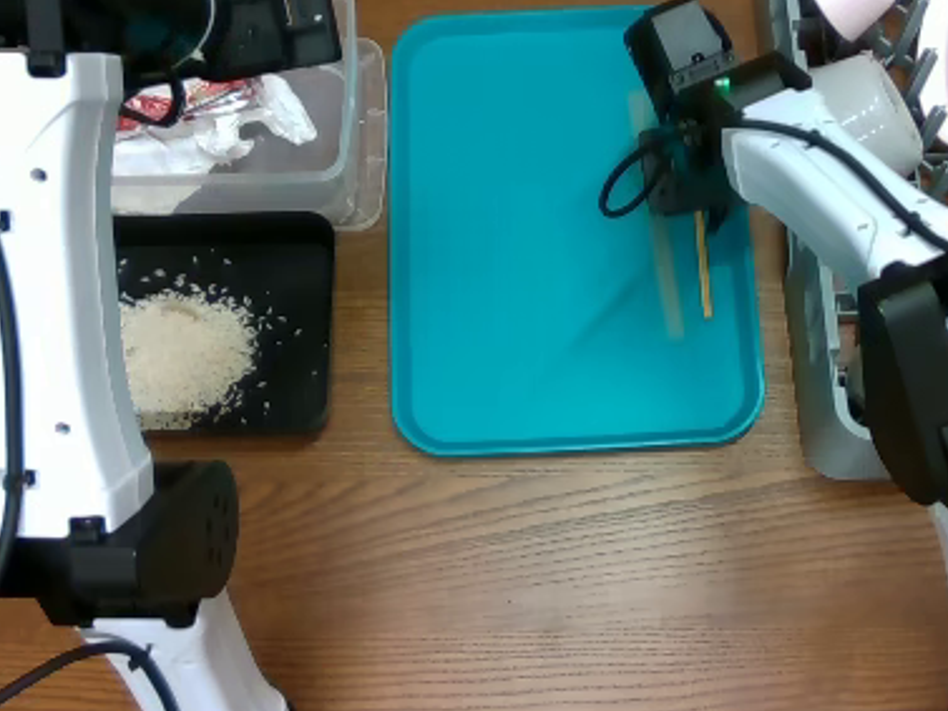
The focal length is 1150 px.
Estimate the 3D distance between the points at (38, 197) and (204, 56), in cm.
17.6
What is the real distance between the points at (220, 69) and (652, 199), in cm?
40.3
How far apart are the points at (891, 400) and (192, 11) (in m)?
0.378
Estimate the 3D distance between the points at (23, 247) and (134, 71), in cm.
19.3
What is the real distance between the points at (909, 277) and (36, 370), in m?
0.380
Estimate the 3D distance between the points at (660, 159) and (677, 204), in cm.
3.8
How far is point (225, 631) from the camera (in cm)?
59.7
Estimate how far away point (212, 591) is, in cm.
50.6
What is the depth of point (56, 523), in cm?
42.4
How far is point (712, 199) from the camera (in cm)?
87.9
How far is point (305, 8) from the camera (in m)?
0.576
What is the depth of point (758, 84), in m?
0.700
